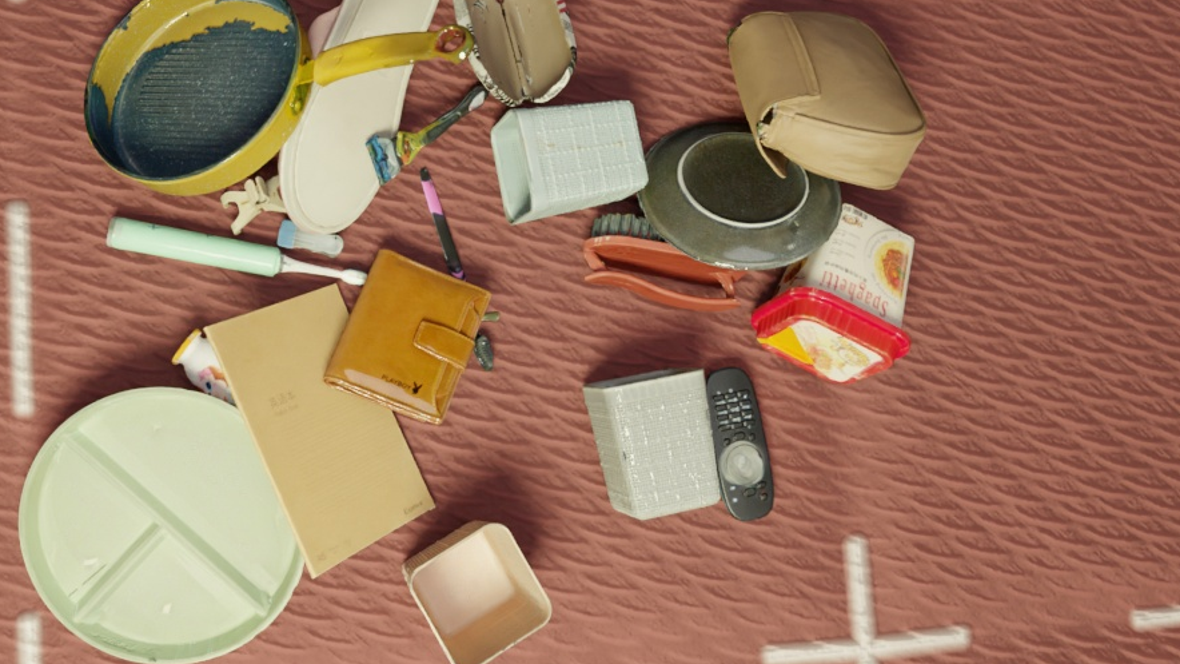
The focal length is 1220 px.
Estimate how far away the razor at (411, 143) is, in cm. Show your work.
Edge pixels: (375, 171), (480, 84)
Real span across the view ≈ 11.9 cm
Span in pixels = √((480 - 375)² + (171 - 84)²) = 136 px
Distance = focal length × real span / span in pixels = 1220 × 11.9 / 136 = 106.8 cm
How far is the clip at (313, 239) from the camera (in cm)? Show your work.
Edge pixels: (278, 231), (341, 251)
Real span across the view ≈ 5.7 cm
Span in pixels = √((341 - 278)² + (251 - 231)²) = 66 px
Distance = focal length × real span / span in pixels = 1220 × 5.7 / 66 = 105.4 cm
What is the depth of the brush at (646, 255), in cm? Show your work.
Edge pixels: (583, 244), (735, 290)
Real span across the view ≈ 14.0 cm
Span in pixels = √((735 - 583)² + (290 - 244)²) = 159 px
Distance = focal length × real span / span in pixels = 1220 × 14.0 / 159 = 107.4 cm
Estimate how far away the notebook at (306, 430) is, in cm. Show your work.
Edge pixels: (270, 305), (374, 543)
Real span across the view ≈ 21.2 cm
Span in pixels = √((374 - 270)² + (543 - 305)²) = 260 px
Distance = focal length × real span / span in pixels = 1220 × 21.2 / 260 = 99.5 cm
